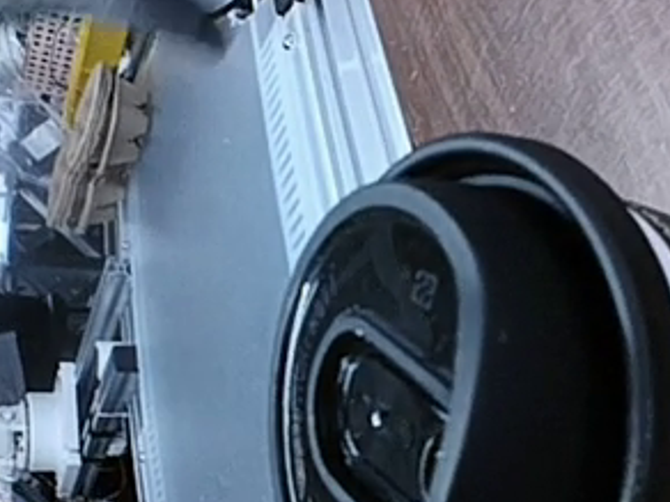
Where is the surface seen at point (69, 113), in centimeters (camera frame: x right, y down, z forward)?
(-37.0, -19.3, 103.7)

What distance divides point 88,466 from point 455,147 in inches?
37.86

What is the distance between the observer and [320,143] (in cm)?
42.5

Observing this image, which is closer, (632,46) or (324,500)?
(324,500)

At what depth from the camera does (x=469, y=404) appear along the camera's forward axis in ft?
0.274

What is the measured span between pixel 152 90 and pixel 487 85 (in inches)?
23.65

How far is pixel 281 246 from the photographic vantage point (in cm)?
45.7

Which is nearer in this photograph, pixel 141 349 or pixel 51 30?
pixel 141 349

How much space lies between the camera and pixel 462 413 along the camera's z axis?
0.084 metres

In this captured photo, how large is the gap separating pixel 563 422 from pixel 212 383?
1.622ft

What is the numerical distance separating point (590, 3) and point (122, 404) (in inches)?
28.21

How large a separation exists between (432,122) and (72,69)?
2.544 ft

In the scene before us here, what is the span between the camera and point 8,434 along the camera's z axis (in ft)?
3.208

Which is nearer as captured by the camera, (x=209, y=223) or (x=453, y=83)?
(x=453, y=83)

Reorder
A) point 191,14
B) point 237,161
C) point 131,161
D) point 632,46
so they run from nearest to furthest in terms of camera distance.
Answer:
point 191,14 < point 632,46 < point 237,161 < point 131,161

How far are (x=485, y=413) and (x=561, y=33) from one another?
0.212 m

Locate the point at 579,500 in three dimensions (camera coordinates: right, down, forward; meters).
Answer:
(0.029, 0.030, 0.086)

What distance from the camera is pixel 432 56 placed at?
33.7cm

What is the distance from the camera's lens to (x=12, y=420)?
0.985m

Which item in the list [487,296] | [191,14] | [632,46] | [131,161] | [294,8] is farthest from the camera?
[131,161]

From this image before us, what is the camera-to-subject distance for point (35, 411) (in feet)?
3.272

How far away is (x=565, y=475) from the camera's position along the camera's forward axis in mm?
85

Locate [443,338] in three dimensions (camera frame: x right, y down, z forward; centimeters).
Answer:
(1.4, 1.1, 9.9)
